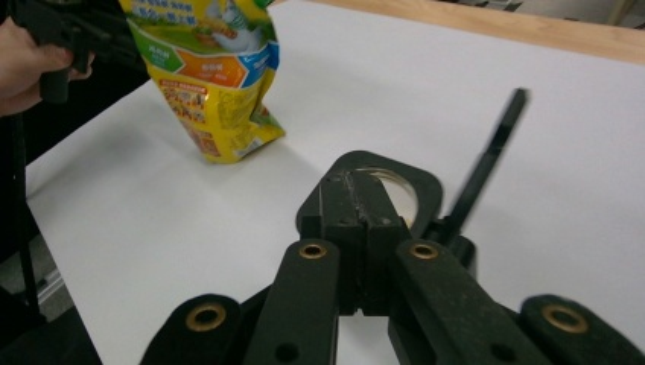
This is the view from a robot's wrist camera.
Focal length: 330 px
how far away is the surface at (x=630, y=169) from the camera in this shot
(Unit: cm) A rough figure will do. 25cm.
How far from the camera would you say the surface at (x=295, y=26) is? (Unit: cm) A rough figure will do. 51cm.
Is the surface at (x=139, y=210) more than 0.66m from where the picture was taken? No.
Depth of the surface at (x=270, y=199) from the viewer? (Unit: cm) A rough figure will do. 32cm.
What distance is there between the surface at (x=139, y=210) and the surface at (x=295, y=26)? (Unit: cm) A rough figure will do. 35cm.
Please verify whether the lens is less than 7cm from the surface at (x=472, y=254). No.
